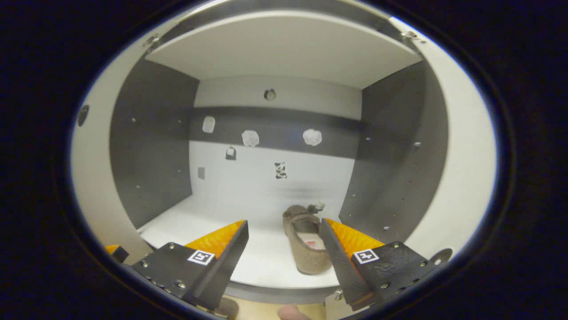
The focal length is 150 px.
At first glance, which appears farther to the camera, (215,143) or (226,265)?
(215,143)

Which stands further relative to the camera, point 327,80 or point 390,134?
point 327,80

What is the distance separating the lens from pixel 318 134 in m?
0.361

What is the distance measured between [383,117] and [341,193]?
265 millimetres

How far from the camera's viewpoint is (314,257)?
0.529 ft

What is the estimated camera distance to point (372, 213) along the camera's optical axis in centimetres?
23.4

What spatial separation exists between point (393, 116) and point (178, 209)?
598 mm

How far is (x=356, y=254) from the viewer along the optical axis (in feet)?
0.217

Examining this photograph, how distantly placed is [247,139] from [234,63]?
24.2 cm

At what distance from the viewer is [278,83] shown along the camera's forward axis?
1.103ft

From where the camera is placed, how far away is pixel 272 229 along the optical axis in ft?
1.100

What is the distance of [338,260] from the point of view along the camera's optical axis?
78 mm

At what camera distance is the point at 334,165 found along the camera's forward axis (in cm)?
37.6

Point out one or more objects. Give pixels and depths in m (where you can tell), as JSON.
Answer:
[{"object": "shoe", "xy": [308, 240], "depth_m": 0.298}, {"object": "cabinet", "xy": [284, 44]}]

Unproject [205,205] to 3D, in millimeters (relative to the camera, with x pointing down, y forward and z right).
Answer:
(152, 390, -256)

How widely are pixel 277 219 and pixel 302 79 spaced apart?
458 mm

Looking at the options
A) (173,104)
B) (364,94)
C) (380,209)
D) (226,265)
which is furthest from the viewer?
(364,94)

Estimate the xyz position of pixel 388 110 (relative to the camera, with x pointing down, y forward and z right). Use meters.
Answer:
(-0.120, 0.212, 0.207)
